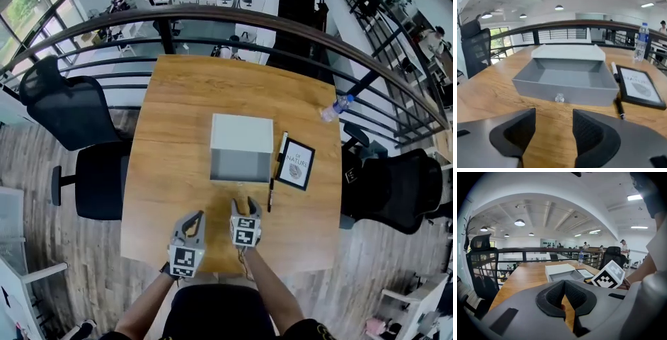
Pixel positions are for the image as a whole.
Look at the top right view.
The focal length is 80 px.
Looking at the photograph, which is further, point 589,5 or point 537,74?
point 589,5

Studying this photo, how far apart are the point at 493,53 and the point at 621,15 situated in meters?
9.70

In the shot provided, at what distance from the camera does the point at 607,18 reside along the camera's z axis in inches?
172.29

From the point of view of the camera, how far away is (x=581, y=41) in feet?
17.90

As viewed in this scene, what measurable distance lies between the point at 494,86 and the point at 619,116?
38.6cm

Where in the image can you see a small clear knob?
(558, 98)

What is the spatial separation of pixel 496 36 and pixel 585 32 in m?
6.14

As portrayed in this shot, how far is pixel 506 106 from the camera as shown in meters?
0.18

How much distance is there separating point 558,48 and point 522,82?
21.9 centimetres

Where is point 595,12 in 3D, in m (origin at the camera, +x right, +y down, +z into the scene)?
(2.503, -4.873, 4.081)

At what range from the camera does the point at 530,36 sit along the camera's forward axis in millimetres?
5450

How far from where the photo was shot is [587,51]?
276mm

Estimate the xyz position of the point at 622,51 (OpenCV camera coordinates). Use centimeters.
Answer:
(49.7, -24.4, 54.0)

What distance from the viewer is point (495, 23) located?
3318 mm

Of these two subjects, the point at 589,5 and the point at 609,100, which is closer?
the point at 609,100

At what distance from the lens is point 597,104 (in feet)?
0.60

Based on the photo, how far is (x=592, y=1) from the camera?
11.765 feet
